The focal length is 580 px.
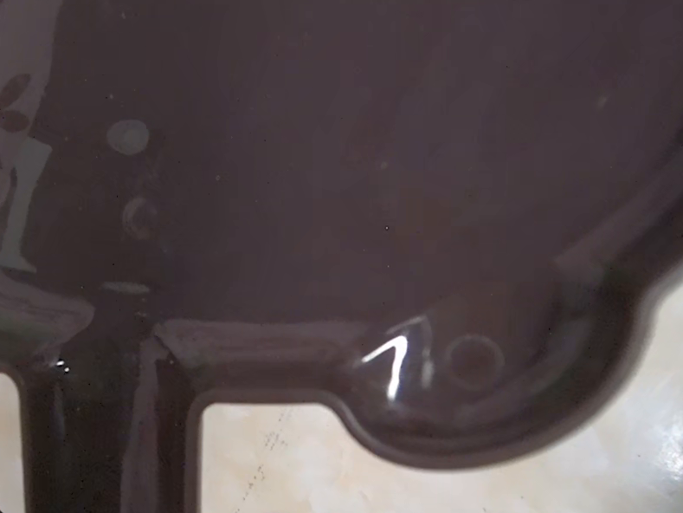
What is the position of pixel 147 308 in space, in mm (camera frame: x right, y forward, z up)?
(-31, 90, -8)

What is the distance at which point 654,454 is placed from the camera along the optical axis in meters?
0.265

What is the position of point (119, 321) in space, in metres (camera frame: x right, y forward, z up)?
(-0.036, 0.089, -0.009)

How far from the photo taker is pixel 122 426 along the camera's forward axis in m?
0.085

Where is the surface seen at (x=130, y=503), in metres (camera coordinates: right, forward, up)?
(-0.032, 0.083, -0.036)

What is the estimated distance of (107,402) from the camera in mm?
84

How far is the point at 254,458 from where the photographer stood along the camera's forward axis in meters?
0.303

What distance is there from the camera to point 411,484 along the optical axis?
0.935ft

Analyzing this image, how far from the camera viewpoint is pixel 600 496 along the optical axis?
269 millimetres

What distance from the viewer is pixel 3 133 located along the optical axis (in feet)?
0.314

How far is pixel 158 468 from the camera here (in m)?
0.084

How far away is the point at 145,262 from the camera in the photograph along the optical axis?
0.092 metres
